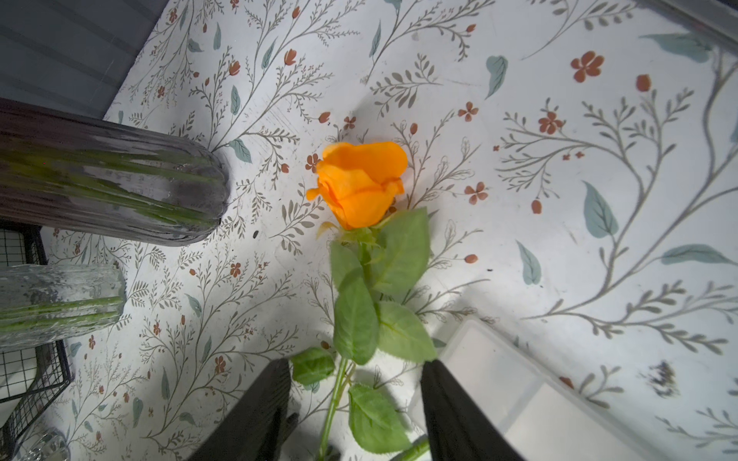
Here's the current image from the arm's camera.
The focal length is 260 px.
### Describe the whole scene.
An orange rose lies on a white covering printed with vines, leaves and small reddish flowers. Two clear glass containers holding green stems are on the left, near a black wire basket. Two dark gripper fingers reach in from the bottom, with a whitish box-like object to their right.

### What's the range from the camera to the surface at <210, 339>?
about 27.4 cm

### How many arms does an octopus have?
Eight arms

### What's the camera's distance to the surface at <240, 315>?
about 26.0 cm

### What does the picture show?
A cut flower with green leaves lies on a white surface with a floral pattern, with dark gripper fingers at the bottom edge.

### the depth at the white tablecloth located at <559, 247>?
about 16.2 cm

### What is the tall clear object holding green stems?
Vase

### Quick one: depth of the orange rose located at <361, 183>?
about 16.2 cm

